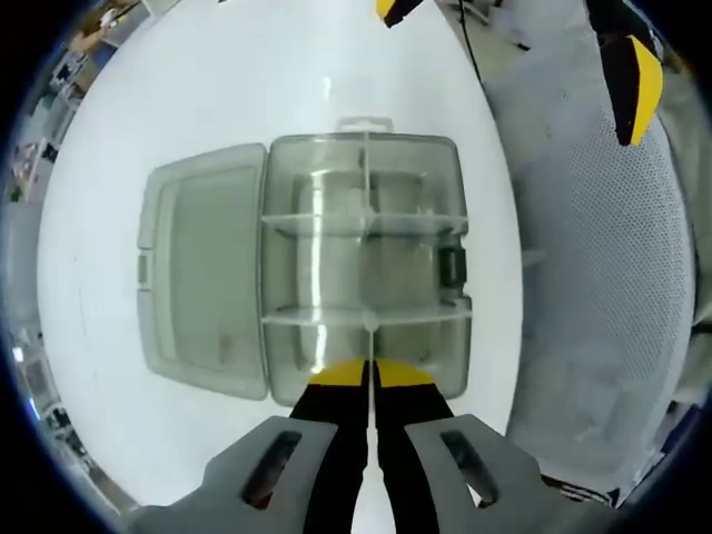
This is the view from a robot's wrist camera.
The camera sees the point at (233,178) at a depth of 140 mm.
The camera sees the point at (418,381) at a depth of 84 mm.
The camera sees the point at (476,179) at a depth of 180 mm.
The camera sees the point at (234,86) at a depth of 175 mm.
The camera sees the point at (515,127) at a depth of 182 mm.
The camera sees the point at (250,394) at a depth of 118 mm.
